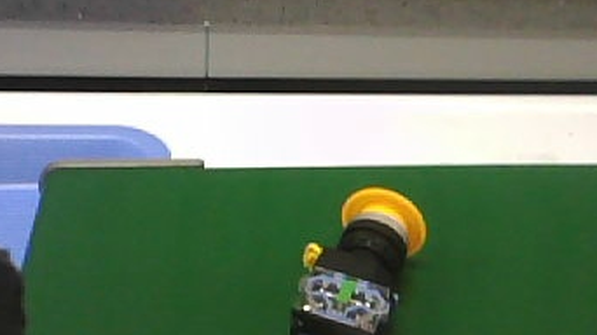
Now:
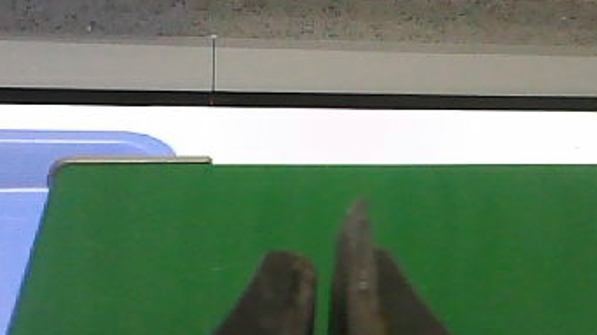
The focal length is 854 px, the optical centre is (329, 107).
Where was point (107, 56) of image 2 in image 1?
[99, 43]
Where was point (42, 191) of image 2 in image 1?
[36, 192]
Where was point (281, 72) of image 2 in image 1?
[275, 57]
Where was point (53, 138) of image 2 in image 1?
[46, 133]
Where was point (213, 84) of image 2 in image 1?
[207, 71]
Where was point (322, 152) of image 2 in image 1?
[316, 140]
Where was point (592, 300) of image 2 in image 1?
[580, 312]
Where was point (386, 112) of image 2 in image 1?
[381, 96]
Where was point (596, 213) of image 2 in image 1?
[586, 217]
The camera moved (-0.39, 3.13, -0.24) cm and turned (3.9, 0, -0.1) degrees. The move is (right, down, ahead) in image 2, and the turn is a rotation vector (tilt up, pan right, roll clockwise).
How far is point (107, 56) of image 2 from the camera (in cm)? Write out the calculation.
Same point in image 1: (99, 43)
Lens distortion: small
With the camera's turn undone = (99, 43) rotated by (-3.9, 0, 0.1) degrees = (100, 101)
Shift in y = 101 − 56 = 45 px
Pixels from centre = 101 − 107 = -6 px
Depth = (focal length × move down − pixels from centre × move ahead) ÷ shift = (854 × 3.13 − (-6) × (-0.24)) ÷ 45 = (2673.02 − 1.44) ÷ 45 = 2671.58 ÷ 45 = 59.4 cm
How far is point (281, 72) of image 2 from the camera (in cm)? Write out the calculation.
Same point in image 1: (275, 57)
Lens distortion: small
With the camera's turn undone = (275, 57) rotated by (-3.9, 0, 0.1) degrees = (275, 115)
Shift in y = 115 − 72 = 43 px
Pixels from centre = 115 − 107 = 8 px
Depth = (focal length × move down − pixels from centre × move ahead) ÷ shift = (854 × 3.13 − 8 × (-0.24)) ÷ 43 = (2673.02 − (-1.92)) ÷ 43 = 2674.94 ÷ 43 = 62.2 cm
